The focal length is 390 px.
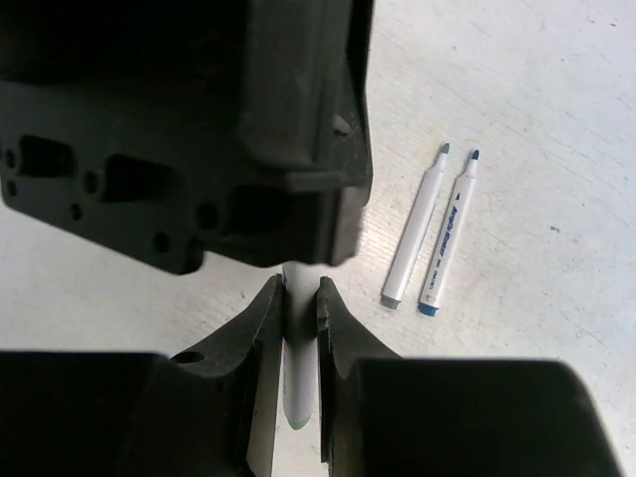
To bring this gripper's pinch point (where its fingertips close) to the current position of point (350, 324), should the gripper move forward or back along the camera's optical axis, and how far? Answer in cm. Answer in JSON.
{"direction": "back", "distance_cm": 5.1}

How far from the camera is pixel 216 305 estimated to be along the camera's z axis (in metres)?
0.244

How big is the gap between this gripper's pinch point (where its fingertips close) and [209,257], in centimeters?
11.2

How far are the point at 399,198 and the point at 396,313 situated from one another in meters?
0.076

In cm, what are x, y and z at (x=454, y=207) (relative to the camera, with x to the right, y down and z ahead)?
(8.8, -2.4, 25.1)

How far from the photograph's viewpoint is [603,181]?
0.271 metres

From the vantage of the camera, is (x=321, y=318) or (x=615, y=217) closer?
(x=321, y=318)

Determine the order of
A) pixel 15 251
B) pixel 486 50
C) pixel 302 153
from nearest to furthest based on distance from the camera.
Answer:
pixel 302 153 < pixel 15 251 < pixel 486 50

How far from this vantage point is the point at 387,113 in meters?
0.251

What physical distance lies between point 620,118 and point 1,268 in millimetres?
415

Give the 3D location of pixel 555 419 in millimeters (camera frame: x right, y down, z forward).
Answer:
(19, 14, 31)

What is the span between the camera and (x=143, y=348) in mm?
240

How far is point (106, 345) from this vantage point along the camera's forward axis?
0.237 meters

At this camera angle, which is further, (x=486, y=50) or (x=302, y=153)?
(x=486, y=50)

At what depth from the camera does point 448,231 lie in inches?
9.85

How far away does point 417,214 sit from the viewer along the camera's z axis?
250mm

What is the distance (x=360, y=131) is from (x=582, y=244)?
0.237m

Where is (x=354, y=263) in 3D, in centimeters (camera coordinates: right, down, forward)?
(2.3, 1.3, 25.2)

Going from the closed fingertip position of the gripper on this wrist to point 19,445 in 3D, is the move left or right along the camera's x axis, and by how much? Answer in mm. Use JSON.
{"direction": "left", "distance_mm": 17}

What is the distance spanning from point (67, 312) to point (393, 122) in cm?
23.4

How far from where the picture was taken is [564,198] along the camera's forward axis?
268 mm

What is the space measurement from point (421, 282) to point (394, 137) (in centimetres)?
9.6

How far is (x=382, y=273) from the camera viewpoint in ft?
0.837

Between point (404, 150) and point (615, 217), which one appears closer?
point (404, 150)

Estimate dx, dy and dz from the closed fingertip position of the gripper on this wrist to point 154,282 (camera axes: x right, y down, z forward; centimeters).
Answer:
(-9.5, 0.7, 8.9)

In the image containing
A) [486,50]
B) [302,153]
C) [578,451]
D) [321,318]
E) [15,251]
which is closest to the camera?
[578,451]

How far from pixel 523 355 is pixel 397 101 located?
194 millimetres
